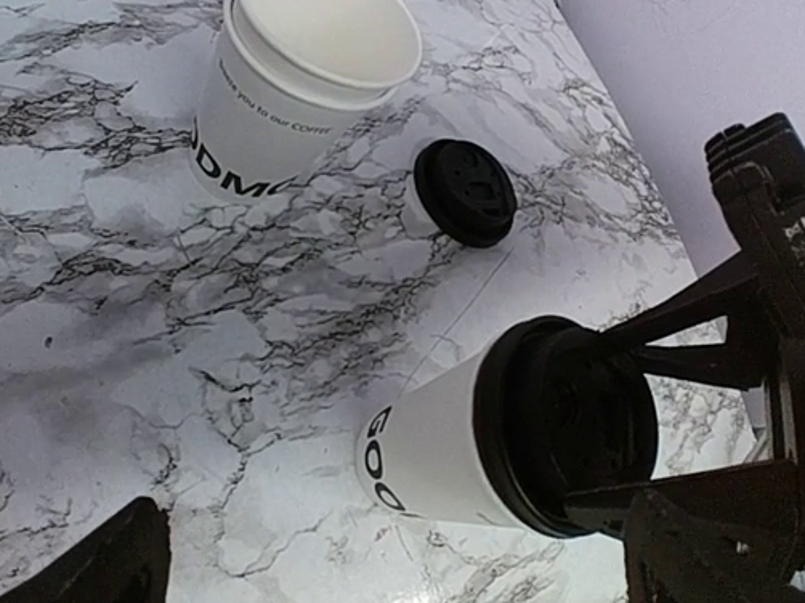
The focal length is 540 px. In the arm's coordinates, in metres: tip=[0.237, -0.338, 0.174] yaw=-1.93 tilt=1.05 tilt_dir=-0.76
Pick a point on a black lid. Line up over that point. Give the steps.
Black lid: pixel (464, 186)
Where the gripper would land: (195, 516)
Offset right in the picture ≈ 0.157 m
Offset up in the picture ≈ 0.222 m
Picture right, in the arm's axes = (cos(yaw), sin(yaw)) = (cos(-1.93), sin(-1.93)) = (-0.352, -0.936)
Picture up, in the arm's axes = (-sin(yaw), cos(yaw)) = (0.936, -0.352)
Move = offset right × picture right + offset up × picture up = 0.157 × (-0.352, -0.936) + 0.222 × (0.936, -0.352) = (0.153, -0.225) m
New position = tip + move = (0.237, -0.338) + (0.153, -0.225) = (0.390, -0.563) m
Length of the move = √(0.153² + (-0.225)²) = 0.272 m
Lined up to begin with (within 0.02 m)? 0.272 ≥ 0.02, so no
